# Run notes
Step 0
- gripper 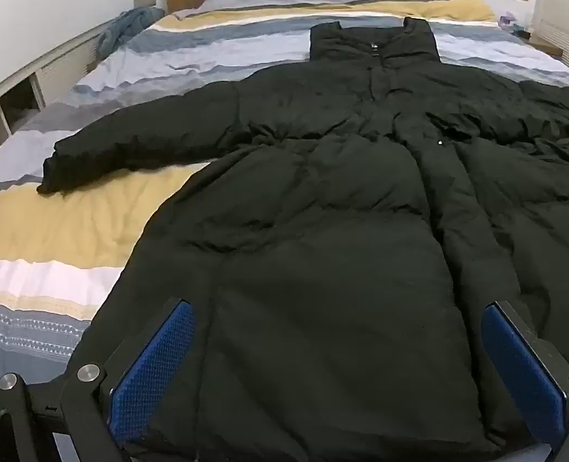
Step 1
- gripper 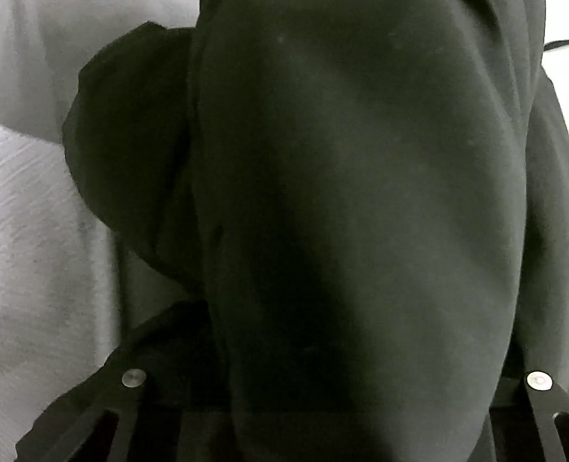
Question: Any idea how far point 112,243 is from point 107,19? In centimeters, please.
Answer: 14.6cm

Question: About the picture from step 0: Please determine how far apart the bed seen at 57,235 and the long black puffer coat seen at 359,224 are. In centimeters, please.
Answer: 39.6cm

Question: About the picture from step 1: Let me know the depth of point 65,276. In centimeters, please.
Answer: 12.3cm

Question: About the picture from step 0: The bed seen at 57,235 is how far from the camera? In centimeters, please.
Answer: 38.9cm

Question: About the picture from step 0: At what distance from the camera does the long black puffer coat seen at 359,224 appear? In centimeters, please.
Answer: 24.9cm

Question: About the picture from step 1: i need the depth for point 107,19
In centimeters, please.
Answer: 16.6cm

